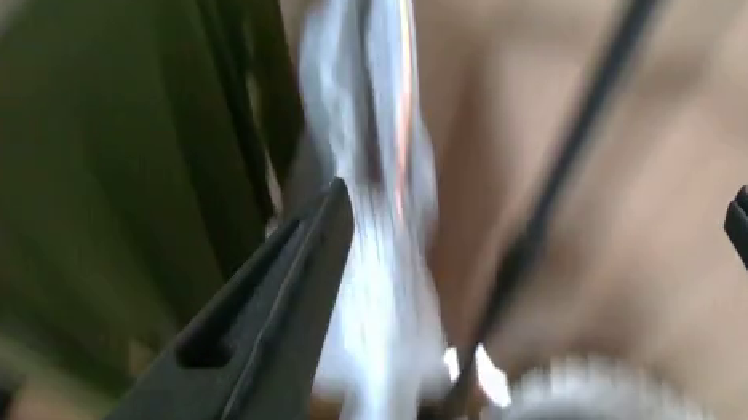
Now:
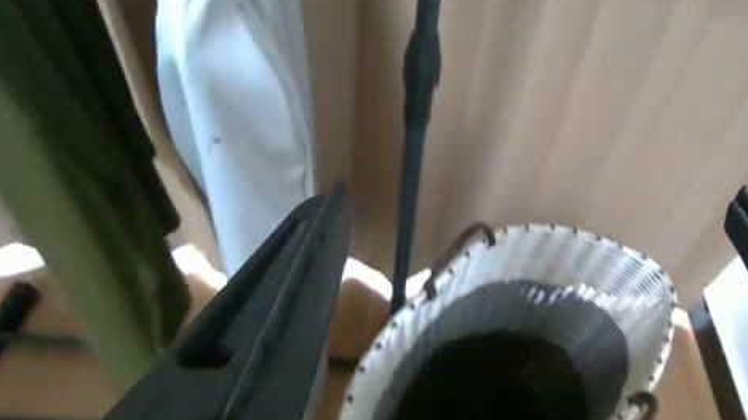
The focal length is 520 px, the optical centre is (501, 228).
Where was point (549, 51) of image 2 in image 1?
[647, 189]
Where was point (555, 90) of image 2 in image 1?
[645, 223]
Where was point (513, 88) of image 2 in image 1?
[602, 214]
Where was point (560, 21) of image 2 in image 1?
[666, 165]
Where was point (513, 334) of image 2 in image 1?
out of view
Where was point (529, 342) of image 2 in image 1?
out of view
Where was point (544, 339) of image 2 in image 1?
out of view
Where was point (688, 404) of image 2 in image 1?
out of view
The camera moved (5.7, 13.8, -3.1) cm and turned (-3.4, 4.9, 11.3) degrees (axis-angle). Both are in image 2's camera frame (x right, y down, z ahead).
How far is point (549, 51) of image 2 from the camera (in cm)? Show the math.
In image 1: (647, 189)
Lens distortion: small
Without the rotation = (647, 189) rotated by (3.4, -4.9, -11.3) degrees = (588, 136)
Shift in y = 136 − 51 = 85 px
Pixels from centre = 136 − 228 = -92 px
Depth = (focal length × move down − pixels from centre × move ahead) ÷ shift = (520 × 13.8 − (-92) × (-3.1)) ÷ 85 = (7176 − 285.2) ÷ 85 = 6890.8 ÷ 85 = 81.1 cm
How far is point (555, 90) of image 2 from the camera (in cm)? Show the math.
In image 1: (645, 223)
Lens distortion: small
Without the rotation = (645, 223) rotated by (3.4, -4.9, -11.3) degrees = (592, 169)
Shift in y = 169 − 90 = 79 px
Pixels from centre = 169 − 228 = -59 px
Depth = (focal length × move down − pixels from centre × move ahead) ÷ shift = (520 × 13.8 − (-59) × (-3.1)) ÷ 79 = (7176 − 182.9) ÷ 79 = 6993.1 ÷ 79 = 88.5 cm
